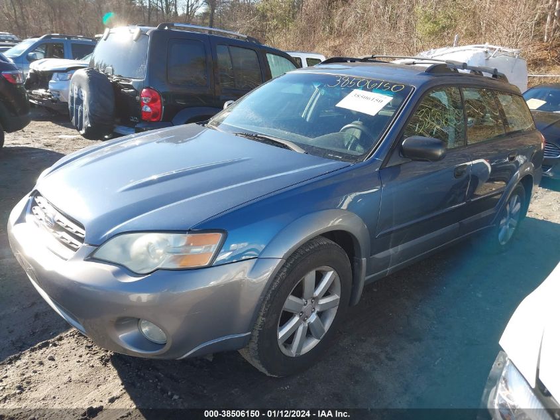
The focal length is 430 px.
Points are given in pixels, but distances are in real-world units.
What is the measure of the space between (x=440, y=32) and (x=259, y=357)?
62.8 feet

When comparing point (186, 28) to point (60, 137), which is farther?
point (60, 137)

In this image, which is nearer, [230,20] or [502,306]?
[502,306]

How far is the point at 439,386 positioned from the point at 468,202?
1.64 meters

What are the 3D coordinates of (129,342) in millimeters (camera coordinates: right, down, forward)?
(-708, 624, 2012)

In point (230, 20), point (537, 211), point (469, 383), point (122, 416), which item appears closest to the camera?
point (122, 416)

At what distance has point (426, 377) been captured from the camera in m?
2.63

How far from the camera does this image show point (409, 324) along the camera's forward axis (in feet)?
10.3

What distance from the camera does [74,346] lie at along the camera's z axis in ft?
8.61

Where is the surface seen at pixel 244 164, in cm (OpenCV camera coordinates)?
(-22, -28, 260)

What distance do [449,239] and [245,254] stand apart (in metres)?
2.21

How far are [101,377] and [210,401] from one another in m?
0.65

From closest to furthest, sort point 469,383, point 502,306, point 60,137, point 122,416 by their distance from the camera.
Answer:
point 122,416 < point 469,383 < point 502,306 < point 60,137

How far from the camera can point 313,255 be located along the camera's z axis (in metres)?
2.32

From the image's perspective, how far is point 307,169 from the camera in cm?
255

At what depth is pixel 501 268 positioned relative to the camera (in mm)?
4184

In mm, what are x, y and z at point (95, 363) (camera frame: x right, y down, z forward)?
(-1077, 896, 2490)

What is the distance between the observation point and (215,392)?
2336 mm

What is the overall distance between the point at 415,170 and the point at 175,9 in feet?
142

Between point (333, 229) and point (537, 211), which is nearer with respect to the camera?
point (333, 229)

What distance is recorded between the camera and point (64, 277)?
2012mm

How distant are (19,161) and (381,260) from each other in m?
5.60

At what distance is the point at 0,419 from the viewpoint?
208 centimetres
